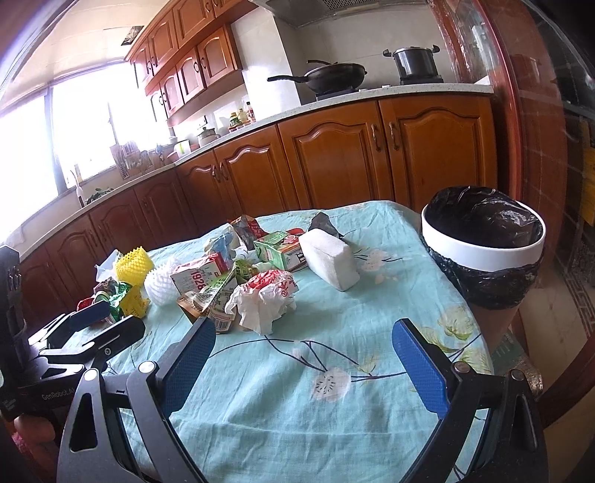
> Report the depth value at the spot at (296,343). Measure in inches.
Somewhere near 7.7 inches.
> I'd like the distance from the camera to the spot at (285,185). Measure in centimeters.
It's 106.5 centimeters away.
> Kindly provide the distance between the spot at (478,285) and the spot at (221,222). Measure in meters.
approx 1.427 meters
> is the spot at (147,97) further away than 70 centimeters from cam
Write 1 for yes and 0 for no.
1
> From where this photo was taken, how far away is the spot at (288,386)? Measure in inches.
I'd estimate 6.2 inches.
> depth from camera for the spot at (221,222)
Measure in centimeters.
About 141.1 centimeters from the camera.
